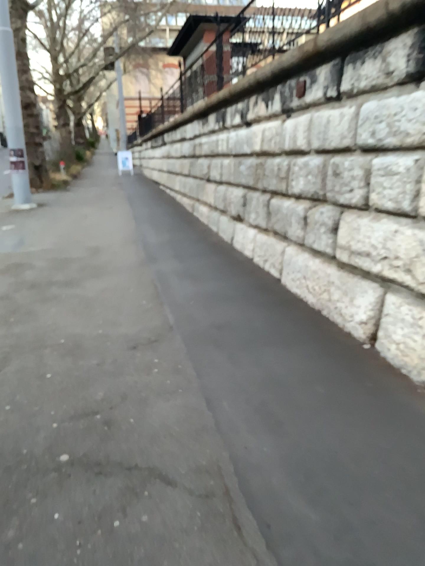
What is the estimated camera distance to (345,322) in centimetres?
386

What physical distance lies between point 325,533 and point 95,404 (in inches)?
58.1

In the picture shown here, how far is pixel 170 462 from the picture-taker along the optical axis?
227 centimetres

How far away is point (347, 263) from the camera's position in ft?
12.9

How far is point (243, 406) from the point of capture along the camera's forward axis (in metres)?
2.71

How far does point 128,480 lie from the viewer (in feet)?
7.09

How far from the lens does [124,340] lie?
3.69 m

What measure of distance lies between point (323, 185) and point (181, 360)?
2175mm

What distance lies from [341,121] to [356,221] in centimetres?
94

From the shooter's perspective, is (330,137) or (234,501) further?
(330,137)

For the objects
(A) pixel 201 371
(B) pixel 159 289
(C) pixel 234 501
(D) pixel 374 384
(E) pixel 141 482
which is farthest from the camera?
(B) pixel 159 289

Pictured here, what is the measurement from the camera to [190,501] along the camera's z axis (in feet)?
6.63

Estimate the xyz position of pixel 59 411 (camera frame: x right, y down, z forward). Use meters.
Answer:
(-0.87, 0.77, 2.72)

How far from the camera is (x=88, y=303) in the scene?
15.2 ft

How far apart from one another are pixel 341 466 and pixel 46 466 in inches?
54.5

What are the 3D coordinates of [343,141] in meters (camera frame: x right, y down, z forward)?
(1.11, -1.15, 4.03)

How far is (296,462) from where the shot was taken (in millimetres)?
2238

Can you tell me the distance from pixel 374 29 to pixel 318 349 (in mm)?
2399

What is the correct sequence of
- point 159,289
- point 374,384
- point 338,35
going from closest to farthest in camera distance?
point 374,384, point 338,35, point 159,289

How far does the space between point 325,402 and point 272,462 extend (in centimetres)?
64

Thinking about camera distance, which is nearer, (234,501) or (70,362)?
(234,501)

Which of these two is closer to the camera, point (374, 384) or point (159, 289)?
point (374, 384)

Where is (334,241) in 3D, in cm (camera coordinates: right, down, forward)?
(107, -31, 417)
